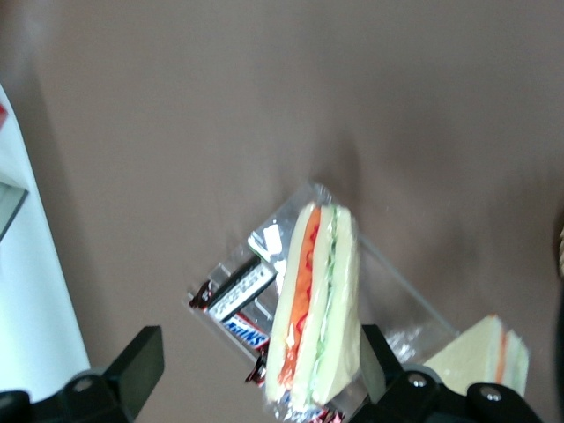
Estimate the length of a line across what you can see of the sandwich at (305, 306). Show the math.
Real size ≈ 6.0 cm
Edges: (277, 304), (356, 310)
Apparent size = √((356 - 277)² + (310 - 304)²) = 79 px
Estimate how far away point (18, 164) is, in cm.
47.8
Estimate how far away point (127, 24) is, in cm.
44.5
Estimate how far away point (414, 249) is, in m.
0.448
